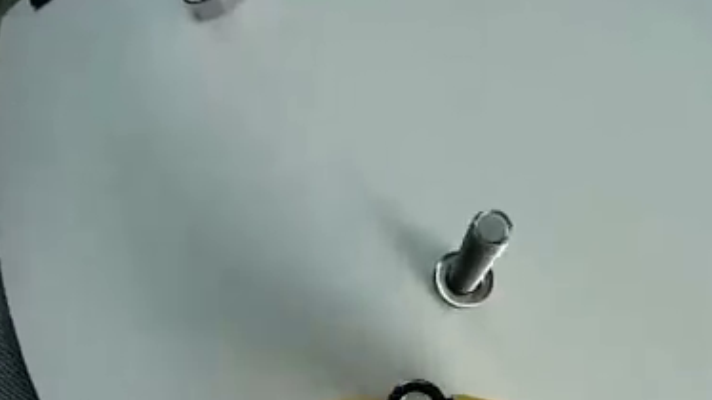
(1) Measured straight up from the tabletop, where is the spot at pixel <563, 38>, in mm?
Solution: 0 millimetres
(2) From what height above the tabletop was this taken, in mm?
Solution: 140 millimetres
